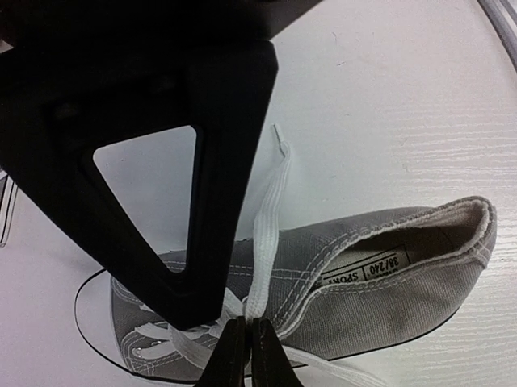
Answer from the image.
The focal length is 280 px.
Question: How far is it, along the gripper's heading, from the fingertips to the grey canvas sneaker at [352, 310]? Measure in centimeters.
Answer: 1.7cm

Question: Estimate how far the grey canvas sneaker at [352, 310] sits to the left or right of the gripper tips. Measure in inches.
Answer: right by 1.9in

